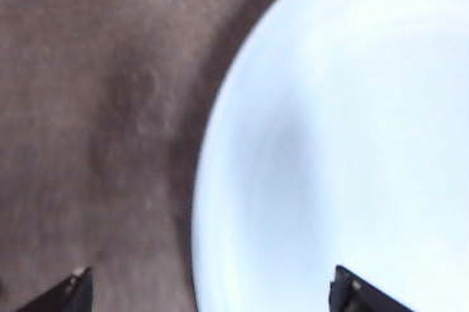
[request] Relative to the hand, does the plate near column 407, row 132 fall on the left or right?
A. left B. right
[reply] B. right
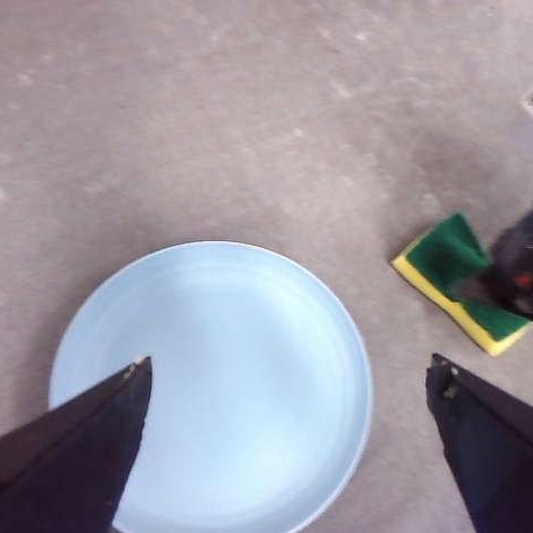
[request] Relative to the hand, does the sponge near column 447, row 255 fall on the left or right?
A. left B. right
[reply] B. right
